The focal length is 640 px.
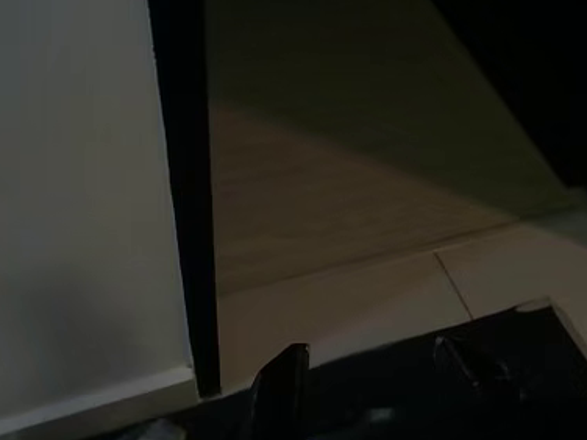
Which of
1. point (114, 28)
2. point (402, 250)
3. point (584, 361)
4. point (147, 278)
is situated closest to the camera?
point (114, 28)

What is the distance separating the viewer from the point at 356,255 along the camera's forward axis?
3.495 feet

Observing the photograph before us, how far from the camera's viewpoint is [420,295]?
102.1 centimetres

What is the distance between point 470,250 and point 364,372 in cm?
31.4

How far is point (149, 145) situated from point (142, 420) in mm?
491

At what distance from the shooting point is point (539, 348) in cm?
97.1

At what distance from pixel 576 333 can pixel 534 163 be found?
1.265ft

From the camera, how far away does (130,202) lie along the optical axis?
53.5cm

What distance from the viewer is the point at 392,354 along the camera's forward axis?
944 mm

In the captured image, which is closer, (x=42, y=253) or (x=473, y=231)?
(x=42, y=253)

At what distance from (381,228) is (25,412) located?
2.046 feet

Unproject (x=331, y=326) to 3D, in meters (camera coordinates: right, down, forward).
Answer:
(0.058, 0.164, 0.970)

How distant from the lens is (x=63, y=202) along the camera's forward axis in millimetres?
510

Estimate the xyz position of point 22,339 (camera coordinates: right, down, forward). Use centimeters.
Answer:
(-26.9, 11.9, 63.9)

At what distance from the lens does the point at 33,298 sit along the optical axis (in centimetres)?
59.2

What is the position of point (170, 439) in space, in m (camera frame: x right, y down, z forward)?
(-0.156, 0.278, 0.798)

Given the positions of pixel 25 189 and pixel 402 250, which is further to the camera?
pixel 402 250

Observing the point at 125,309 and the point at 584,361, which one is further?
the point at 584,361

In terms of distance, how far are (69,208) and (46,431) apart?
396 millimetres

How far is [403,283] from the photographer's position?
3.396 feet

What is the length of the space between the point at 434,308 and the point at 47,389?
58.0 cm

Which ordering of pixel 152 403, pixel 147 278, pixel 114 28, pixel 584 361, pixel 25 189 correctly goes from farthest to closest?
pixel 584 361 > pixel 152 403 > pixel 147 278 > pixel 25 189 > pixel 114 28

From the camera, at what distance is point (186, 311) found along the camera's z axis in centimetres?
69.1
